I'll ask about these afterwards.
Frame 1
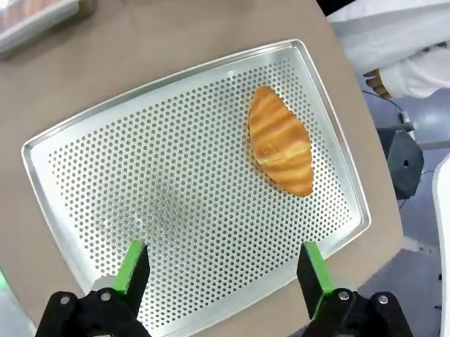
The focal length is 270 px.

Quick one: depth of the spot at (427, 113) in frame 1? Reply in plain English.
The range from the camera to the spot at (427, 113) in frame 1 is 1654 mm.
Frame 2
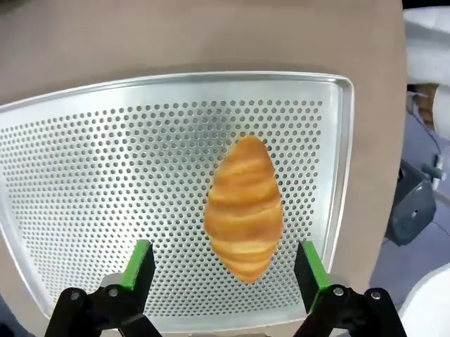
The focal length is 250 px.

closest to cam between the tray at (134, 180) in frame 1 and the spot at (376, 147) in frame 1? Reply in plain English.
Between the tray at (134, 180) in frame 1 and the spot at (376, 147) in frame 1, the one closer to the camera is the tray at (134, 180) in frame 1.
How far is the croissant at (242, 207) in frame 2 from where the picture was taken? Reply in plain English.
The photo places the croissant at (242, 207) in frame 2 at a depth of 202 mm.
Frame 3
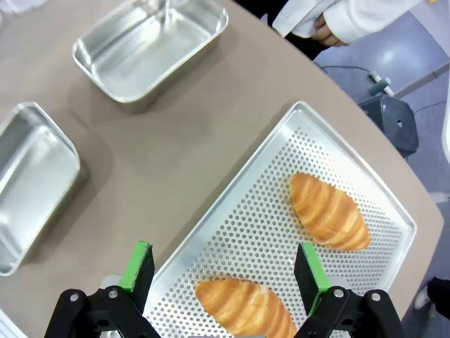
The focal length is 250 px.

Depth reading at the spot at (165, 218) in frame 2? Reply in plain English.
By my estimate, the spot at (165, 218) in frame 2 is 246 mm from the camera.
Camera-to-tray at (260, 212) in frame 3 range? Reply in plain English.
In camera coordinates, the tray at (260, 212) in frame 3 has a depth of 313 mm.
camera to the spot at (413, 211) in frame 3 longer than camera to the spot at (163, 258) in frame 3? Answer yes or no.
yes
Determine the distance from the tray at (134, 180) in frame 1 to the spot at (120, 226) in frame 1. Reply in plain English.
From the tray at (134, 180) in frame 1 to the spot at (120, 226) in frame 1 it is 58 mm.
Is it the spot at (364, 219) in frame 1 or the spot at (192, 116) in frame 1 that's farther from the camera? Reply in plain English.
Comparing the spot at (364, 219) in frame 1 with the spot at (192, 116) in frame 1, the object at greater depth is the spot at (364, 219) in frame 1.
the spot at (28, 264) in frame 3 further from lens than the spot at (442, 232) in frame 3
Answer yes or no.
no
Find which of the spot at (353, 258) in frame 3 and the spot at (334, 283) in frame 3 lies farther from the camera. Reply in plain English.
Between the spot at (353, 258) in frame 3 and the spot at (334, 283) in frame 3, the object deeper in the scene is the spot at (353, 258) in frame 3.
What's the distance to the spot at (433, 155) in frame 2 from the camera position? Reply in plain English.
The range from the camera to the spot at (433, 155) in frame 2 is 1253 mm.
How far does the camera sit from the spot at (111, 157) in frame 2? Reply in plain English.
The camera sees the spot at (111, 157) in frame 2 at a depth of 224 mm.
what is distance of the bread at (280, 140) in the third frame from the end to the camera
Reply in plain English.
Measured from the camera, the bread at (280, 140) in the third frame from the end is 301 mm away.
